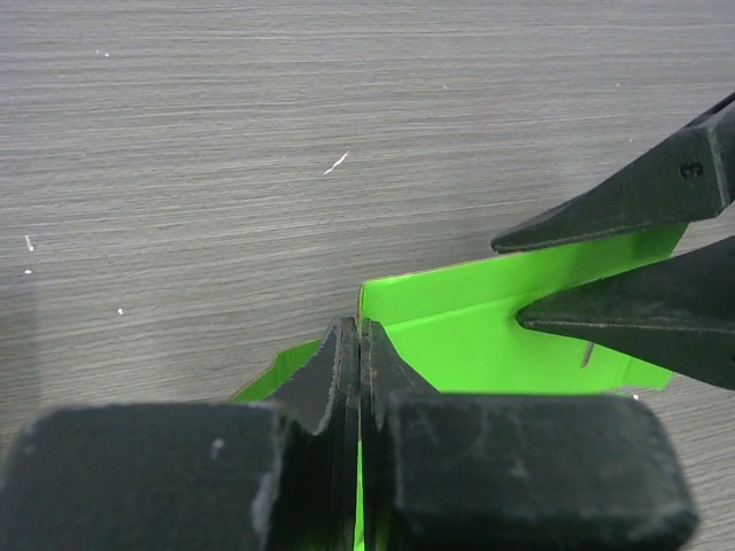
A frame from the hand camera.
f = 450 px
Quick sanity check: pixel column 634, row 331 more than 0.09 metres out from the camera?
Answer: Yes.
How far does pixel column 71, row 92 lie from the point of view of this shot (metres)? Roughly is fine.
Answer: About 0.29 metres.
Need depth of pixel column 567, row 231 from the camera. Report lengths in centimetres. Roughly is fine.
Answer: About 15 centimetres.
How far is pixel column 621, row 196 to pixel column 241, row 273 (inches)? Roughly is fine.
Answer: About 8 inches.
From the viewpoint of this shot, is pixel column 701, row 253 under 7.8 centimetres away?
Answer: No.
